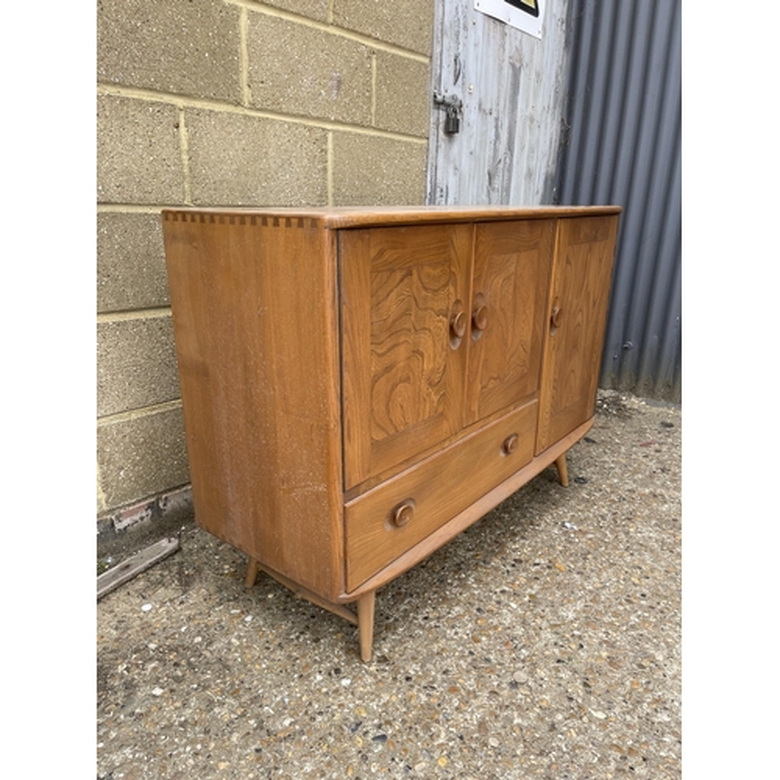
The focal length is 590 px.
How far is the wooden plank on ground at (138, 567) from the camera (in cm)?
158.5
